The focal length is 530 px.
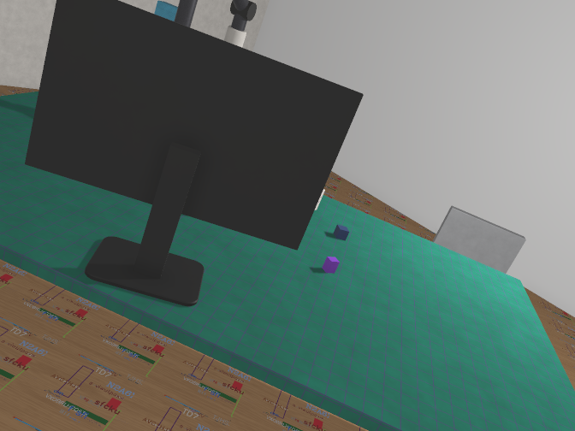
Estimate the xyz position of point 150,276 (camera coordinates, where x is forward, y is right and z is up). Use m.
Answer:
(1.044, -0.271, -0.121)

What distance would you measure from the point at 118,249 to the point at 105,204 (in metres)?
0.216

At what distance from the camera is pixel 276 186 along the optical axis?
101.1 centimetres

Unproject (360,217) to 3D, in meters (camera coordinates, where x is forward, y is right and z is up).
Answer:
(1.868, 0.258, -0.008)

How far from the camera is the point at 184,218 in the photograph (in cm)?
135.3

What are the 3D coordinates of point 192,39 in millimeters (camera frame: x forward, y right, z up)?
(899, -161, 298)

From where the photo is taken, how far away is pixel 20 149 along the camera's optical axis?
136.6cm

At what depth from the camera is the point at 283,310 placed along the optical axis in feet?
3.704

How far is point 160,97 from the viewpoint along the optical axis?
93.5 centimetres

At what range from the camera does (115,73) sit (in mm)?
915

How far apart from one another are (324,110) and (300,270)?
1.628ft

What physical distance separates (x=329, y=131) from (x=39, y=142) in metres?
0.526

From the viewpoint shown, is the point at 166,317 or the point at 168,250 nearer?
the point at 166,317

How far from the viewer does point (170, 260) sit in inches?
44.34

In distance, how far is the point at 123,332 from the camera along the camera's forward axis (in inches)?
83.89

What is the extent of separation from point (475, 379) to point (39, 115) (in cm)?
103.2

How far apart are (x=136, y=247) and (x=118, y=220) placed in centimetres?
13.3

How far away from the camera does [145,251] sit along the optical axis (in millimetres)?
1024

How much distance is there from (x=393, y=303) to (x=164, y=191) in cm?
67.9
